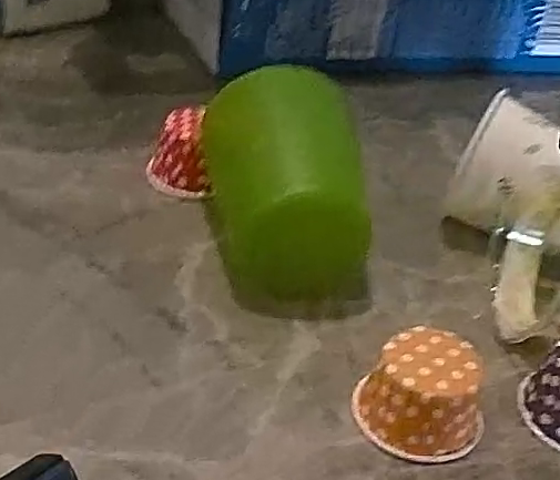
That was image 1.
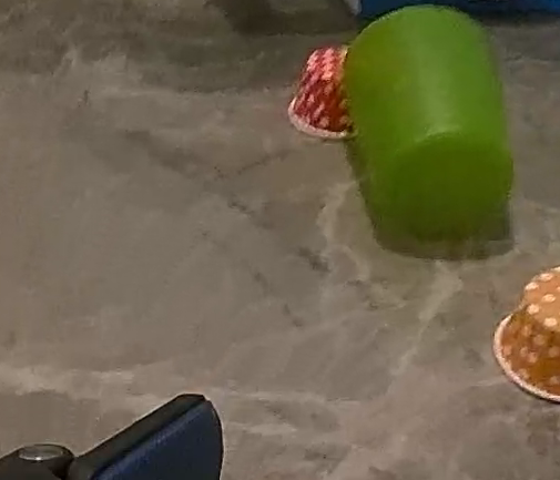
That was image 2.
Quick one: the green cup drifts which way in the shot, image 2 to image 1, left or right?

left

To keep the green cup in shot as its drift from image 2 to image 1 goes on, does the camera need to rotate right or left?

left

